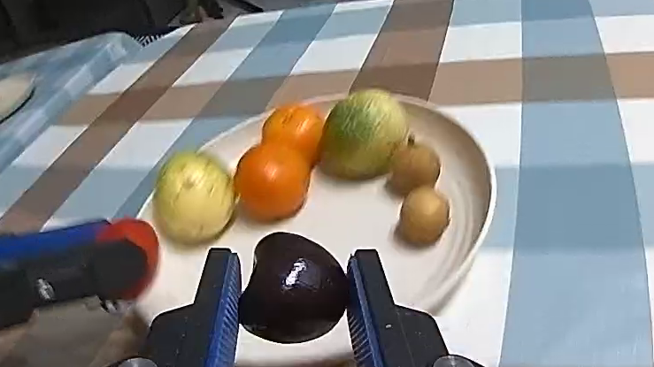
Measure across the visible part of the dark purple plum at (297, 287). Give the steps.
Real span ≈ 2.5 cm
Edges: (282, 343), (311, 240)
Apparent span = √((311 - 282)² + (343 - 240)²) = 107 px
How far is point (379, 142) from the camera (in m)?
0.276
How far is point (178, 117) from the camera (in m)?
0.435
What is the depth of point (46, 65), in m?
1.029
